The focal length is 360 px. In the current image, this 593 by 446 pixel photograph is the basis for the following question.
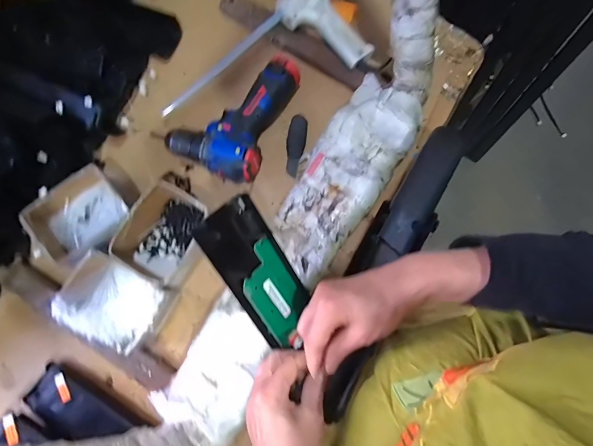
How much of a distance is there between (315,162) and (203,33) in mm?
306

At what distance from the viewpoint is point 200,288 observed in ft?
1.73

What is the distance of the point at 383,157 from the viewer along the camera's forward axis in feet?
1.71

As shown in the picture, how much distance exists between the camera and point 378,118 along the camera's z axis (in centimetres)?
53.8

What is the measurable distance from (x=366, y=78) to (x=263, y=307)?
0.41 meters

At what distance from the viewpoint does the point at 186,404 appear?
1.441 feet

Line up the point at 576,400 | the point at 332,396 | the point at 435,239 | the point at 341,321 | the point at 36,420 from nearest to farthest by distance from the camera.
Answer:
the point at 576,400 < the point at 341,321 < the point at 332,396 < the point at 36,420 < the point at 435,239

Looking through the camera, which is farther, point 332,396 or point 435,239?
point 435,239

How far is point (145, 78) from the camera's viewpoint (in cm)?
57.7

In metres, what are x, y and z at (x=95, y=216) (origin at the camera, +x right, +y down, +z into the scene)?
(-0.282, -0.009, 0.499)

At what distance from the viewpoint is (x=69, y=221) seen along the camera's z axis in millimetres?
494

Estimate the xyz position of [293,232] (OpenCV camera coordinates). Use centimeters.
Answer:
(-0.4, 1.4, 50.3)

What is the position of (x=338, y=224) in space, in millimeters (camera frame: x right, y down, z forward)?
(59, 3, 498)

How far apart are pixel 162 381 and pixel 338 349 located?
0.30m

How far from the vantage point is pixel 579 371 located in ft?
0.61

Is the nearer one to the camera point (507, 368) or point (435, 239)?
point (507, 368)

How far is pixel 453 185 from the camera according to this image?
1841 mm

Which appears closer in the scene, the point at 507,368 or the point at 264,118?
the point at 507,368

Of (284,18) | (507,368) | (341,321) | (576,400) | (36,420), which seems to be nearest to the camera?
(576,400)

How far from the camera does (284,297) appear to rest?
0.40 meters

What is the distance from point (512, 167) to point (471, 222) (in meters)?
0.40

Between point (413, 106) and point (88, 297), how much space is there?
1.737ft

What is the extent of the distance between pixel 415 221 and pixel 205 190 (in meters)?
0.33
